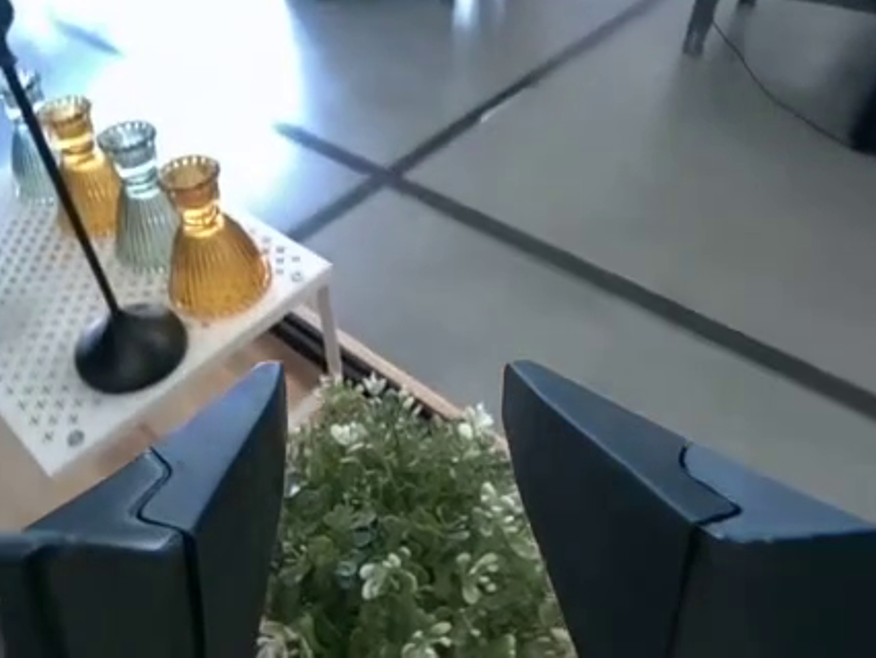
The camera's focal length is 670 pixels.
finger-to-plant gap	152 millimetres
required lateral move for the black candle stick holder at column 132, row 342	left
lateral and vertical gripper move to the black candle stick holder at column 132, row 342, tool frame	138 millimetres left / 115 millimetres down
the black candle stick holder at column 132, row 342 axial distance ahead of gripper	263 millimetres
